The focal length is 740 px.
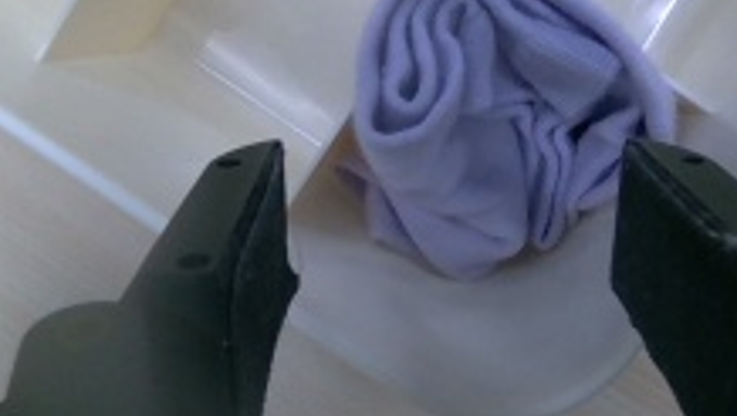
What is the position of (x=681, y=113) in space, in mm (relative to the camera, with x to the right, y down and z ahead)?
(61, -18, 140)

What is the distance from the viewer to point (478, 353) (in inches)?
5.33

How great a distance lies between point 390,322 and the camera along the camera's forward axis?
0.14 metres

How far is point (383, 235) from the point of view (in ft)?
0.54

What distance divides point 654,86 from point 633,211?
41 millimetres

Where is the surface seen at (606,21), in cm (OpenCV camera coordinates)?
(3.9, -3.1, 11.8)

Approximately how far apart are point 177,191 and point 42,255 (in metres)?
0.10

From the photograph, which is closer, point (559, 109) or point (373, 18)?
point (373, 18)

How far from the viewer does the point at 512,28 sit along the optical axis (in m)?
0.12

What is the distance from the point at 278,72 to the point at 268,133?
0.02m

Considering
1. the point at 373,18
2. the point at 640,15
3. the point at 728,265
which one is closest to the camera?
the point at 728,265

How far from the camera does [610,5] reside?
173 millimetres

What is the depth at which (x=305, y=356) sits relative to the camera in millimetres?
205

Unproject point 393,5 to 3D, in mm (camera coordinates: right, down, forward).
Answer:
(4, -33, 117)

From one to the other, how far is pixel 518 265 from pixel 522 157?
0.080ft

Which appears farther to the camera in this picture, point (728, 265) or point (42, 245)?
point (42, 245)

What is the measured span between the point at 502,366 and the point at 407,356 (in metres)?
0.02

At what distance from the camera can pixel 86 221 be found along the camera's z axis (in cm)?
20.4

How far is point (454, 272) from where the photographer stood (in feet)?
0.54

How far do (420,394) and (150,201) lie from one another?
0.05m

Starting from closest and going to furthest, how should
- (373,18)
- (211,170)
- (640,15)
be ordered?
(211,170)
(373,18)
(640,15)

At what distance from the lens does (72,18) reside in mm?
145

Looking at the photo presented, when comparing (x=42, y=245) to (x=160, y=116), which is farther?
(x=42, y=245)
